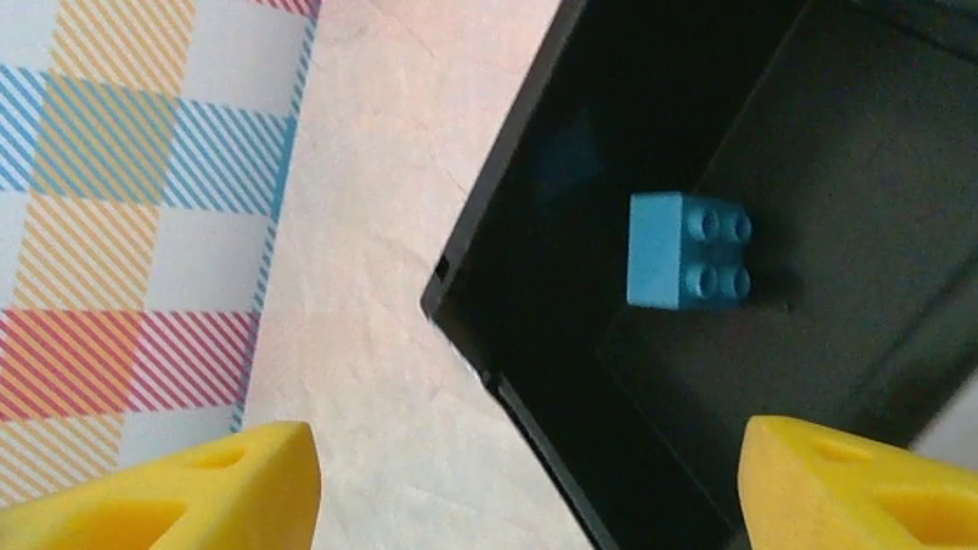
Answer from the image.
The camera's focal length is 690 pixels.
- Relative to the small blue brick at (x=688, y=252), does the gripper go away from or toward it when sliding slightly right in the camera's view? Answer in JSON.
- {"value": "toward"}
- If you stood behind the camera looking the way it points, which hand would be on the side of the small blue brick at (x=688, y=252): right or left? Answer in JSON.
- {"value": "right"}
